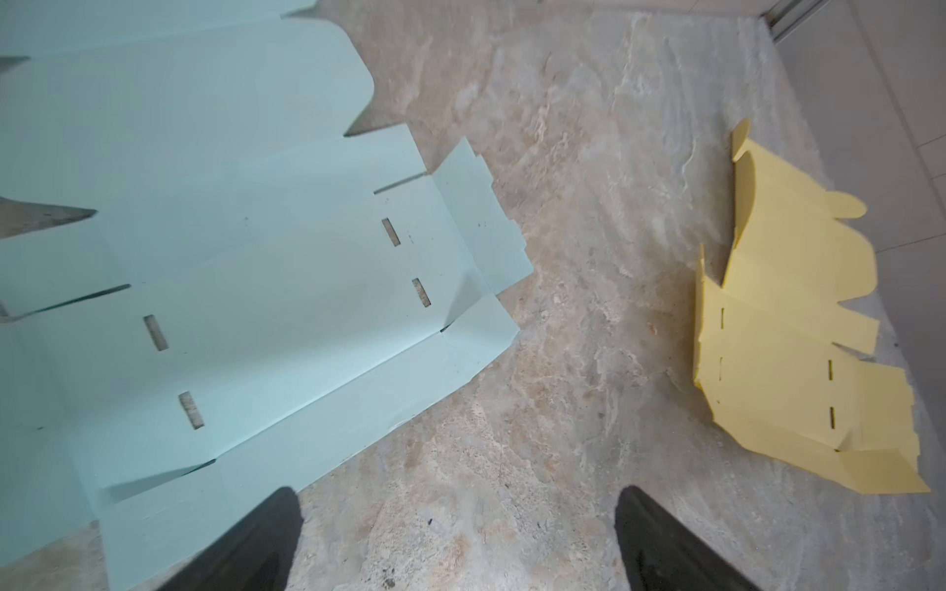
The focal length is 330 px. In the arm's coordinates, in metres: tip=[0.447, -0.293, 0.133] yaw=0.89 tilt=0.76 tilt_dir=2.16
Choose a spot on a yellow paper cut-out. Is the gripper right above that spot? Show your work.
Yellow paper cut-out: pixel (813, 407)
Where the gripper would land: (399, 450)
Offset right in the picture ≈ 0.396 m
Offset up in the picture ≈ 0.022 m
Picture right, in the arm's axes = (cos(yaw), sin(yaw)) = (cos(0.89), sin(0.89)) = (0.629, 0.777)
Picture up, in the arm's axes = (-sin(yaw), cos(yaw)) = (-0.777, 0.629)
Move = offset right · picture right + offset up · picture up = 0.396 · (0.629, 0.777) + 0.022 · (-0.777, 0.629) = (0.232, 0.322) m
New position = tip + move = (0.447, -0.293) + (0.232, 0.322) = (0.679, 0.029) m
Length of the move = √(0.232² + 0.322²) = 0.397 m
Lined up (within 0.02 m)? 0.397 ≥ 0.02, so no
